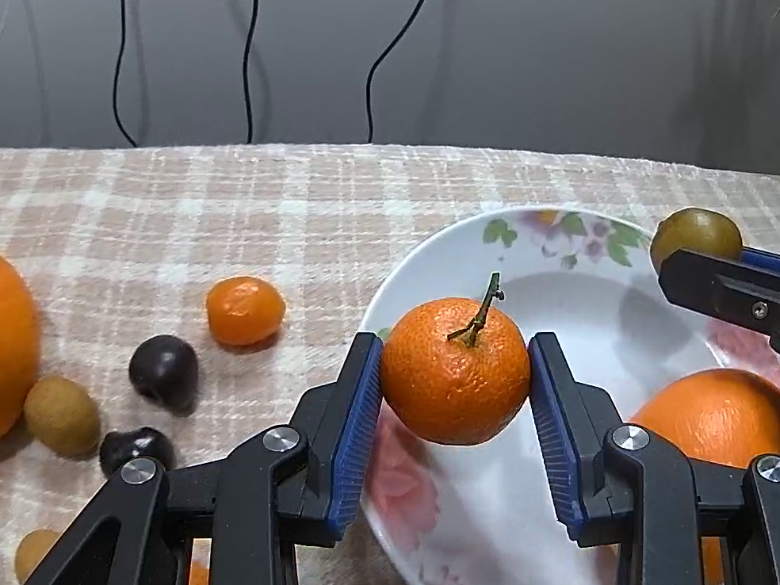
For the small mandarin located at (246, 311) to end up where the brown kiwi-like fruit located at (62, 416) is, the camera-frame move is 5.0 cm left, 2.9 cm down and 4.8 cm back.
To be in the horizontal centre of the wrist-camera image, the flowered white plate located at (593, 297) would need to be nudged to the left.
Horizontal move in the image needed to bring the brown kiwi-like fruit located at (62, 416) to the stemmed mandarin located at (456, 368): right.
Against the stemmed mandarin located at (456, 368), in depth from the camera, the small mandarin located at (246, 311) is farther.
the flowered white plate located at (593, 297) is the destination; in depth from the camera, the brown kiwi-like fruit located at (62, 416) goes farther
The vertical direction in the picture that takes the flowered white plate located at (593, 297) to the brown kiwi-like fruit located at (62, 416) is down.
